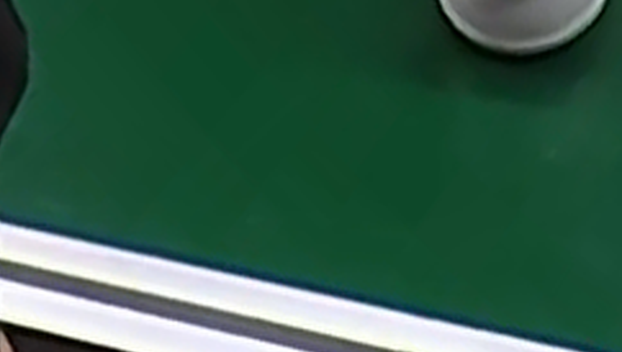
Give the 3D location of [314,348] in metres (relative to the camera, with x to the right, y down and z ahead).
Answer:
(0.001, 0.049, 0.444)

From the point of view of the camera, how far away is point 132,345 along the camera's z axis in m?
0.457

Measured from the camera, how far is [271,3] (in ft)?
3.570

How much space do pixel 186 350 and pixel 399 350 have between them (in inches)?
2.45

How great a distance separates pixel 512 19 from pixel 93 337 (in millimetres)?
191

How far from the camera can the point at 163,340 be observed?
453 mm

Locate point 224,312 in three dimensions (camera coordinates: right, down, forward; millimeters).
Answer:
(-25, 40, 458)

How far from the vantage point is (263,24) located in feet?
3.507

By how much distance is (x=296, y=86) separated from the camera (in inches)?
40.11

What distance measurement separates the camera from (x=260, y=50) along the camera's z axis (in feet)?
3.625

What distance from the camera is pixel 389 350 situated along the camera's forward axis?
0.434m

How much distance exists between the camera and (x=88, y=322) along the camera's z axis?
462 mm

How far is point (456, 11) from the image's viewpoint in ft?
1.847

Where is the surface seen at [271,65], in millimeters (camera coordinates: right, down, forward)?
(-28, -77, 1087)
